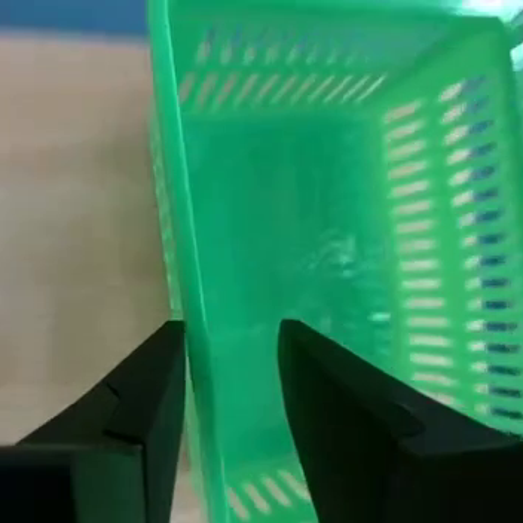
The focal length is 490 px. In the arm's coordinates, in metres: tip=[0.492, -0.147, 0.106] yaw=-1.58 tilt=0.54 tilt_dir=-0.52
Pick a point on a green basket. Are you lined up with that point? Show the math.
Green basket: pixel (364, 223)
Going straight down, the gripper lands at: (183, 339)
Offset right in the image ~ 0.071 m
Offset up in the image ~ 0.044 m
Image right, in the arm's axes = (cos(yaw), sin(yaw)) = (cos(-1.58), sin(-1.58)) = (-0.009, -1.000)
Image up, in the arm's axes = (-sin(yaw), cos(yaw)) = (1.000, -0.009)
Move = offset right * image right + offset up * image up = 0.071 * (-0.009, -1.000) + 0.044 * (1.000, -0.009) = (0.043, -0.071) m
Target = tip + move = (0.492, -0.147) + (0.043, -0.071) = (0.535, -0.218) m
Length of the move = sqrt(0.043**2 + (-0.071)**2) = 0.083 m
Lined up (within 0.02 m)? 0.083 >= 0.02, so no
